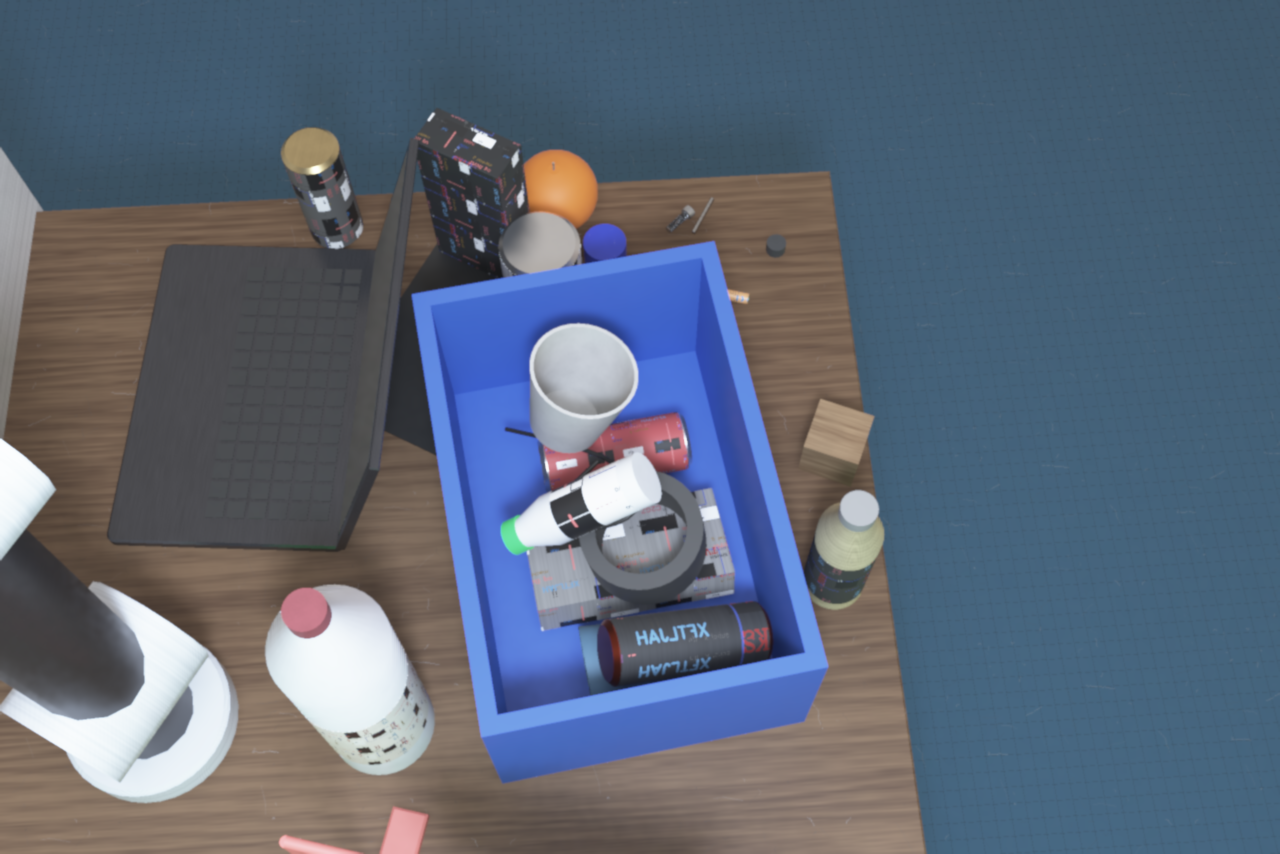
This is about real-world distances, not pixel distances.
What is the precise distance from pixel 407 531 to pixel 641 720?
0.318 metres

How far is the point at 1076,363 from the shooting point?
7.318ft

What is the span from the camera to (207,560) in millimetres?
1268

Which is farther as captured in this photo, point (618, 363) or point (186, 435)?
point (186, 435)

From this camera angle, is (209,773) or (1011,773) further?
(1011,773)

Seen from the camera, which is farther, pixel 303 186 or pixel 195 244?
pixel 195 244

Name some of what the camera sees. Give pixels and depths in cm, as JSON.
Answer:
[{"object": "bolt", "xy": [681, 218], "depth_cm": 141.2}, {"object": "cup", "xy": [578, 385], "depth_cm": 122.8}]

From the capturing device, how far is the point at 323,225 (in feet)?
4.479

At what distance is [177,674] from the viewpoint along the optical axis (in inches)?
42.52

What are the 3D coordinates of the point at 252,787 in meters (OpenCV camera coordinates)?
(-0.324, 0.301, 1.182)

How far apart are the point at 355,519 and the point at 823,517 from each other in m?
0.392

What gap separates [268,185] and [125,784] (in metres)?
1.426

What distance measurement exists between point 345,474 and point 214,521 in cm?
12.3

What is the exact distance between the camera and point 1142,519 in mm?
2118

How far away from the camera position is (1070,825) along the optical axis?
1927 millimetres

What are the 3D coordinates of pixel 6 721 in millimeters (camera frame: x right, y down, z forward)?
(-540, 251, 1206)

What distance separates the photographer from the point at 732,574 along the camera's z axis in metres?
1.205

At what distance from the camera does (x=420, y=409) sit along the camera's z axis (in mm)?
1330
